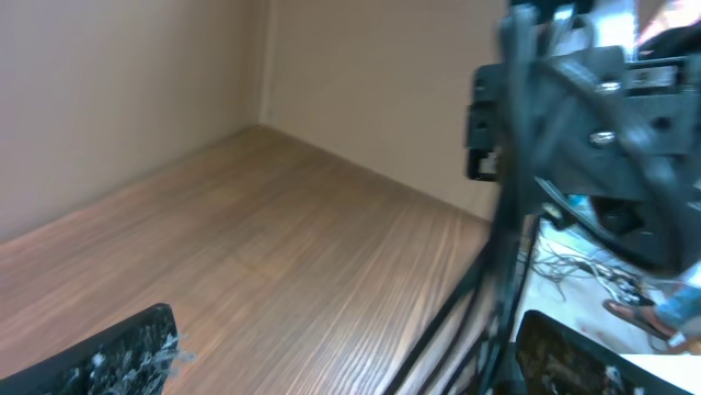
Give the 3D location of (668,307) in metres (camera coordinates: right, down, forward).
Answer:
(1.429, 0.491, 1.580)

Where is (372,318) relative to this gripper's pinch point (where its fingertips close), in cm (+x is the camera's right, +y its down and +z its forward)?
(3.7, 16.6, 49.3)

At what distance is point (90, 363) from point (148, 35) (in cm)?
73.7

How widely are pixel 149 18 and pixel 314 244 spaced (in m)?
0.509

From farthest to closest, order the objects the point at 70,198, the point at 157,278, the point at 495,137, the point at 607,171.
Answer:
the point at 70,198 → the point at 157,278 → the point at 495,137 → the point at 607,171

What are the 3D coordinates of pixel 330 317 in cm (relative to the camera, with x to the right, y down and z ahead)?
(-3.4, 19.1, 57.0)

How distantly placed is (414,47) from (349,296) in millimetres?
562

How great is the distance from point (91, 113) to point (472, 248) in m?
0.791

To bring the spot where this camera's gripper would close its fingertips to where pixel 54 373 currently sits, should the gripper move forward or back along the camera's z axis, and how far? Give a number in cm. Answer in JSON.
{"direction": "back", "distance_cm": 3.7}

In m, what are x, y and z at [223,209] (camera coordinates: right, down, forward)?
(-0.260, 0.022, 0.725)

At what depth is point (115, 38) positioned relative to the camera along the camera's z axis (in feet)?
1.939

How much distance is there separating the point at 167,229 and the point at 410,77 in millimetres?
616

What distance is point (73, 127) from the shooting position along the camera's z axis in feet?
1.929

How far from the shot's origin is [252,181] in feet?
2.703

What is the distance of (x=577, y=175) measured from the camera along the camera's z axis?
0.519ft

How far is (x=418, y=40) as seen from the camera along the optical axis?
0.790 metres

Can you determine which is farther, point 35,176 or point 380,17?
point 380,17

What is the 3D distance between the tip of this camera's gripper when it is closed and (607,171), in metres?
0.139

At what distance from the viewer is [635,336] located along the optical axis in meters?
1.827

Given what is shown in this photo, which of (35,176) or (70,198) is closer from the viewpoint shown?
(35,176)

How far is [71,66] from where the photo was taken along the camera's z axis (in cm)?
54.7

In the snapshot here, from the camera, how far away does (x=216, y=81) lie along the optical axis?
33.22 inches

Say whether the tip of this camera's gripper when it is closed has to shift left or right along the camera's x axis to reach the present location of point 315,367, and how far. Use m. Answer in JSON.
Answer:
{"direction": "left", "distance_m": 0.049}

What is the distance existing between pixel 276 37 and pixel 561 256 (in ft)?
7.258

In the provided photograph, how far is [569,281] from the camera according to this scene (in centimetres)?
208.6

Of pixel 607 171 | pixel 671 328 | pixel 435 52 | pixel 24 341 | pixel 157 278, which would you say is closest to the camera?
pixel 607 171
